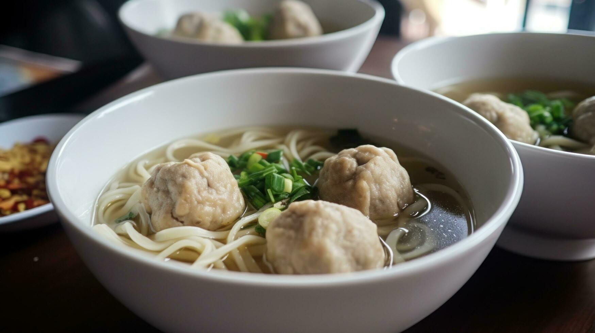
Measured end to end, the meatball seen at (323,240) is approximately 1.8 inches.
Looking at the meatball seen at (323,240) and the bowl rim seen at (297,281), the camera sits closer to the bowl rim.
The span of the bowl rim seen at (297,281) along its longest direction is 6.5 inches.
